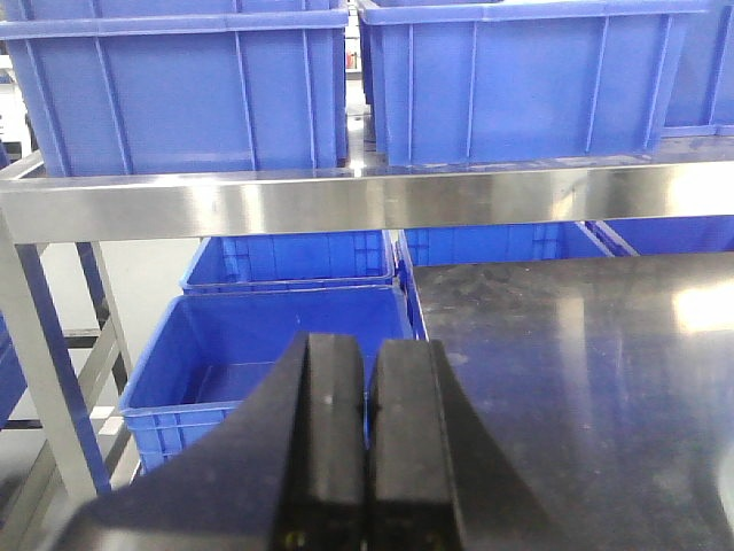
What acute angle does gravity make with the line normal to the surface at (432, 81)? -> 90°
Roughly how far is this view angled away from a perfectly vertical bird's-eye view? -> 62°
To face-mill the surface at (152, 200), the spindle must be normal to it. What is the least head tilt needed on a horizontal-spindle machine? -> 0°
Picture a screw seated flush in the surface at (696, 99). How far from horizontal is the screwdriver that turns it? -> 3°
